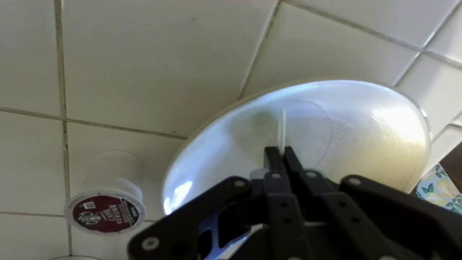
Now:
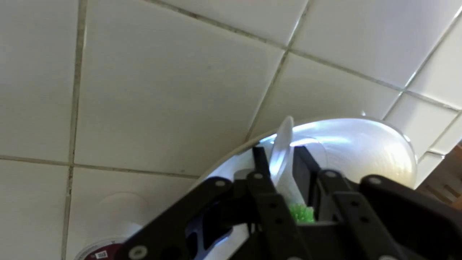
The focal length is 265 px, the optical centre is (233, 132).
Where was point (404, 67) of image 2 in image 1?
[422, 22]
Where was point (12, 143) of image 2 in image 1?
[6, 95]
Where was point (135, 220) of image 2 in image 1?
[128, 177]
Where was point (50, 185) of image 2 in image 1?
[47, 139]
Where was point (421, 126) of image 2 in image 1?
[442, 94]
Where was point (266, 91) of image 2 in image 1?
[259, 48]
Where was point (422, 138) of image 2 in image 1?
[443, 109]
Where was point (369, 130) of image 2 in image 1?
[375, 94]
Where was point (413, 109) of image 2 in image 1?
[434, 74]
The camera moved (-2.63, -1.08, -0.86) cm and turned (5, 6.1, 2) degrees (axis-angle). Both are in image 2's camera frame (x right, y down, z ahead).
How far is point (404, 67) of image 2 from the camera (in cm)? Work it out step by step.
In image 1: (422, 22)
Lens distortion: small
Corrected for the turn = (422, 22) rotated by (-5, -6.1, -2) degrees = (374, 49)
Parallax in x = 374 - 404 = -30 px
Pixels from centre = 374 - 233 = 141 px
Depth = (focal length * move right - pixels from centre * move ahead) / parallax = (265 * (-2.63) - 141 * (-0.86)) / (-30) = (-696.95 - (-121.26)) / (-30) = -575.69 / (-30) = 19.2 cm
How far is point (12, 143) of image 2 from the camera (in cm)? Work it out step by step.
In image 1: (6, 95)
Lens distortion: small
Corrected for the turn = (6, 95) rotated by (-5, -6.1, -2) degrees = (-47, 125)
Parallax in x = -47 - 12 = -59 px
Pixels from centre = -47 - 233 = -280 px
Depth = (focal length * move right - pixels from centre * move ahead) / parallax = (265 * (-2.63) - (-280) * (-0.86)) / (-59) = (-696.95 - 240.8) / (-59) = -937.75 / (-59) = 15.9 cm
